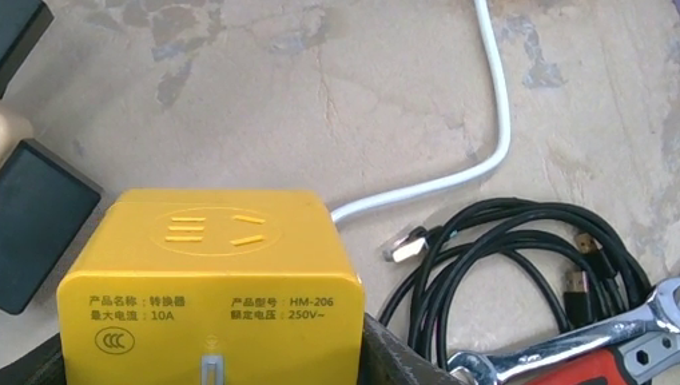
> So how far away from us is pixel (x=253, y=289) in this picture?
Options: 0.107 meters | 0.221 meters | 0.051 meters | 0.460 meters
0.107 meters
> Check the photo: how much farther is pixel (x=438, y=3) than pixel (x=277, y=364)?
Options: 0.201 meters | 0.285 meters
0.285 meters
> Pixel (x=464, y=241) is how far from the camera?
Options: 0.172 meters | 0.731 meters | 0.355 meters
0.355 meters
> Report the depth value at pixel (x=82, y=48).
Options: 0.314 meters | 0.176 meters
0.314 meters
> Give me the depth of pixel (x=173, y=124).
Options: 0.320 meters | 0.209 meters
0.320 meters
